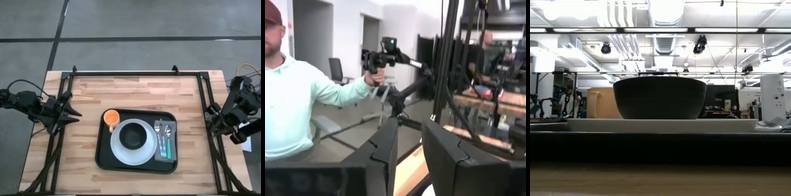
**Is point 363,26 more remote from the camera than the person at 272,109? (Y/N)**
Y.

**Tell me the distance from the viewpoint to point 361,11.**
13.7 feet.

**Which is at a greater distance from the camera, point 284,120 or point 357,114?**
Point 357,114.

